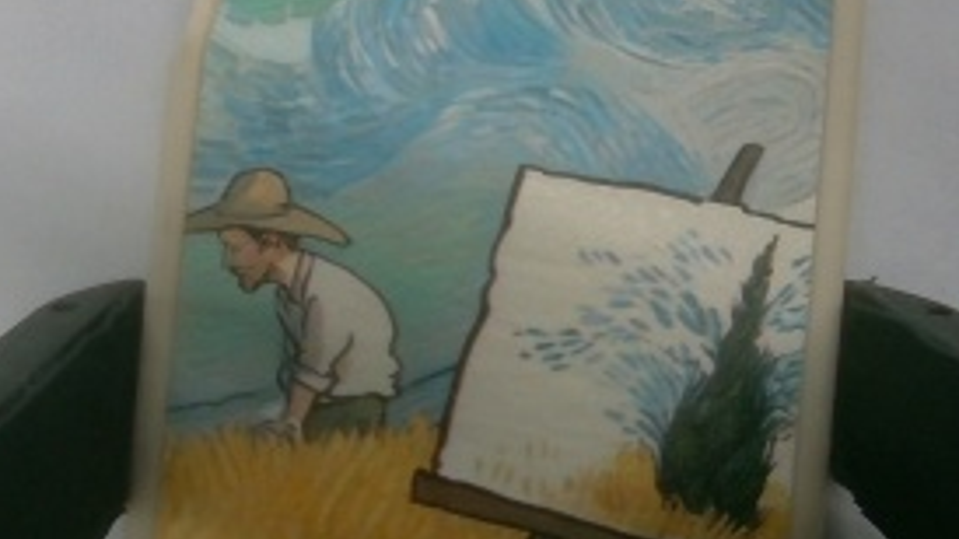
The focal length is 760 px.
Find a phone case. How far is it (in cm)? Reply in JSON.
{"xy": [495, 285], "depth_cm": 7.5}
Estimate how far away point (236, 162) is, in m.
0.076
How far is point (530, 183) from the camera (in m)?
0.076
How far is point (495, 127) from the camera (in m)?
0.076
